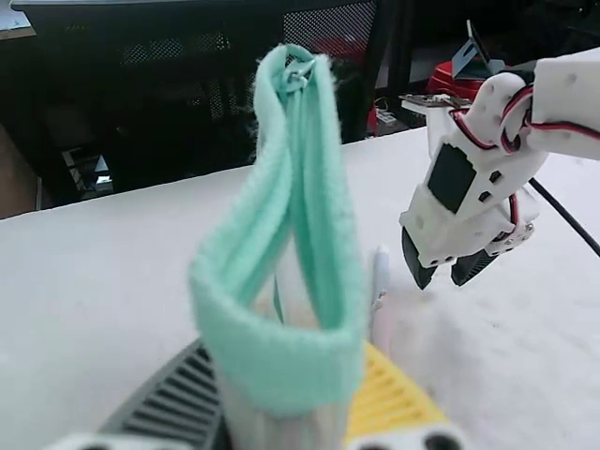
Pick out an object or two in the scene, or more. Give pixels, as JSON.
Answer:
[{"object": "teal pouch", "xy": [290, 233]}]

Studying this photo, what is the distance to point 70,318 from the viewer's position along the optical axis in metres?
0.351

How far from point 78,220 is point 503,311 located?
42.0 centimetres

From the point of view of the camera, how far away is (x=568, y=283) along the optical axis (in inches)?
13.93

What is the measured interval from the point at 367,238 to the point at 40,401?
0.293 m

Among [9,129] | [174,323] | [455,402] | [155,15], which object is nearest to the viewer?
[455,402]

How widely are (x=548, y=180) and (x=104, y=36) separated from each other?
514 mm

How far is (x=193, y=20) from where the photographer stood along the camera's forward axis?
0.463 metres

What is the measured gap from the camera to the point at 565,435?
0.258m

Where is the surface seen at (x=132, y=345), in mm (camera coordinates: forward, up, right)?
(328, -93, -129)

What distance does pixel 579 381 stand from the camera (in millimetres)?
285

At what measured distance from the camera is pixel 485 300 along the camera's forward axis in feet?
1.131

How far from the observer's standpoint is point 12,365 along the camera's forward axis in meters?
0.318

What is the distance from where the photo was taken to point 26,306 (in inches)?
14.31

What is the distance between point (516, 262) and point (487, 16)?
207.1 cm

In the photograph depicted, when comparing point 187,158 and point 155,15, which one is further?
point 187,158

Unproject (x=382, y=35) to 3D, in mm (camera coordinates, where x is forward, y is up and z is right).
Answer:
(582, 259, 113)
